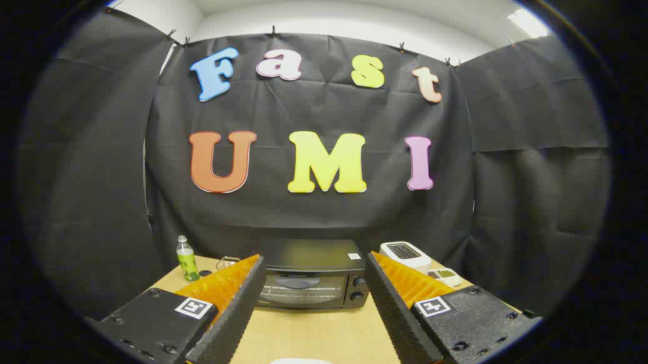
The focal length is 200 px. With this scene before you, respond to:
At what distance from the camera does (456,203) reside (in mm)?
949

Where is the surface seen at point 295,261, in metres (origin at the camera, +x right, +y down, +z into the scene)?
(-0.072, 0.234, 0.484)

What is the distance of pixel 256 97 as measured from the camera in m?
0.846

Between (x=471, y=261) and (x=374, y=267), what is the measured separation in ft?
4.066

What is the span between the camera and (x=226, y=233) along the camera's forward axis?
785mm

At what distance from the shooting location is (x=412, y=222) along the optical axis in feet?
3.017

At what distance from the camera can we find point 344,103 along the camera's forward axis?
2.983ft

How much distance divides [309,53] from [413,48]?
72.1 centimetres

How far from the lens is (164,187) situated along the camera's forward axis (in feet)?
2.403

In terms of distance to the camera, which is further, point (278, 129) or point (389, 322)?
point (278, 129)

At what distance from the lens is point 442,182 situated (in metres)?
0.953

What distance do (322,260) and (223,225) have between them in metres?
0.515

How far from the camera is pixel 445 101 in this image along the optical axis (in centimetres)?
96.6

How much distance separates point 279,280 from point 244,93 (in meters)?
0.903

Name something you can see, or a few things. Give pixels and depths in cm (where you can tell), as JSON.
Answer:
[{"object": "wooden tabletop", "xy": [316, 337]}, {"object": "black toaster oven", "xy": [310, 275], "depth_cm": 43.4}]

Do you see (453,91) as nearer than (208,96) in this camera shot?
No

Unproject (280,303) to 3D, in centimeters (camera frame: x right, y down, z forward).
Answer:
(-11.3, 38.1, 45.7)

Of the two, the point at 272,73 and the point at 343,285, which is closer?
the point at 343,285
